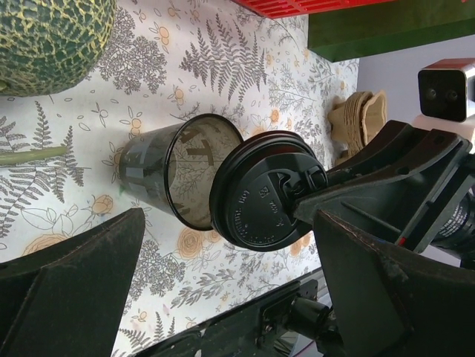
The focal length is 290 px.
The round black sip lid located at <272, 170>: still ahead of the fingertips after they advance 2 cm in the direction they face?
yes
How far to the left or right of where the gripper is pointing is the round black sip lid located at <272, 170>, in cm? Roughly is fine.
3 cm to the right, roughly.
